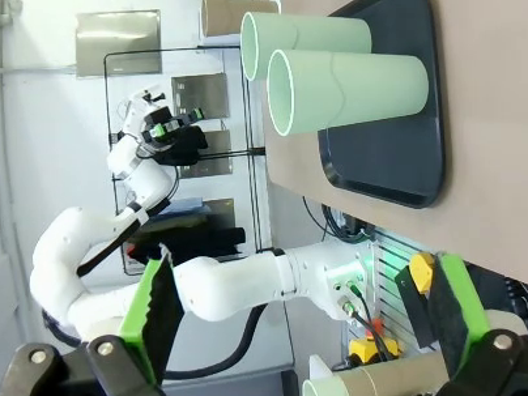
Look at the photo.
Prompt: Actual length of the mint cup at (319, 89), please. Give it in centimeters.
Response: 17.2 cm

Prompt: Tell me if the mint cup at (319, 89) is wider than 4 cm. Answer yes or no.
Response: yes

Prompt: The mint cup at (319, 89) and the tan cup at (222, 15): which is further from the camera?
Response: the tan cup

